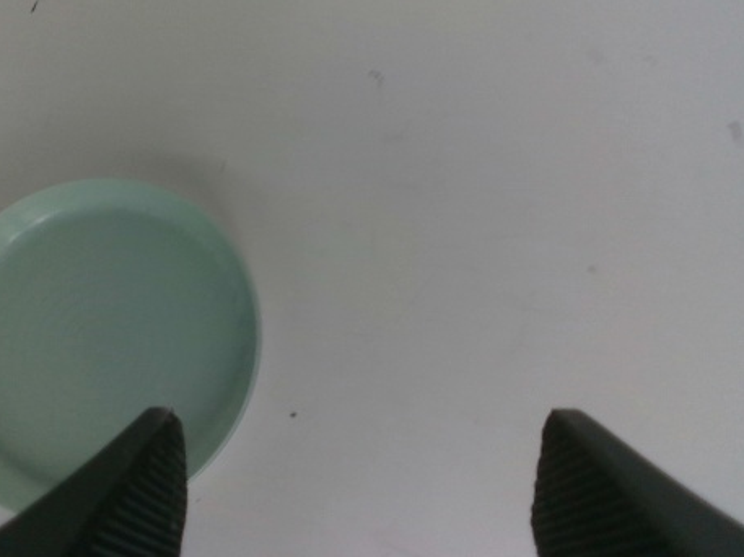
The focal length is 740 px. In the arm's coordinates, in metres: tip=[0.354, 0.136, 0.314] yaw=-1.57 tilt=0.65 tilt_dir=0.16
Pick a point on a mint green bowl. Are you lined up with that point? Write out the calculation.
Mint green bowl: at (95, 315)
Where the gripper would land, going straight down: (396, 475)
Gap right in the picture ≈ -0.175 m
Gap up in the picture ≈ 0.089 m
Picture right, in the arm's axes = (cos(yaw), sin(yaw)) = (cos(-1.57), sin(-1.57)) = (0.001, -1.000)
Picture up, in the arm's axes = (-sin(yaw), cos(yaw)) = (1.000, 0.001)
Move = gap right · picture right + gap up · picture up = -0.175 · (0.001, -1.000) + 0.089 · (1.000, 0.001) = (0.089, 0.175) m
Target = tip + move = (0.354, 0.136) + (0.089, 0.175) = (0.443, 0.311) m
Length of the move = √(0.089² + 0.175²) = 0.196 m
Lined up (within 0.02 m)? 0.196 ≥ 0.02, so no
